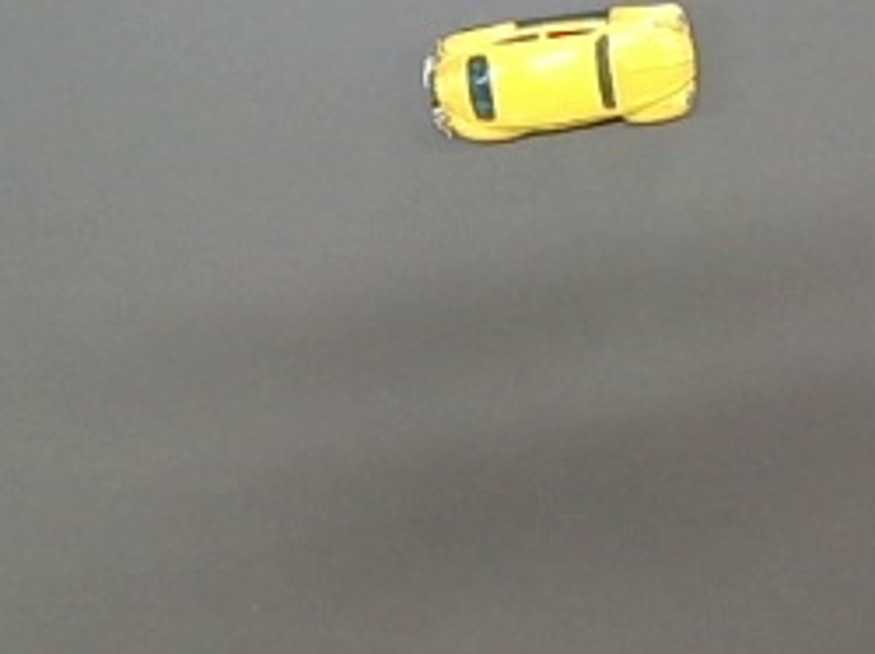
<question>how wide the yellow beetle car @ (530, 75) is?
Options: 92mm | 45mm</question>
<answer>45mm</answer>
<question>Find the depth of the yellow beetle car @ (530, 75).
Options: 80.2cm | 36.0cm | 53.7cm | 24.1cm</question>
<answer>53.7cm</answer>
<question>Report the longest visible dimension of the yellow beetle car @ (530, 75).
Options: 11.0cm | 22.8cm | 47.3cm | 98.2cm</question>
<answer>11.0cm</answer>
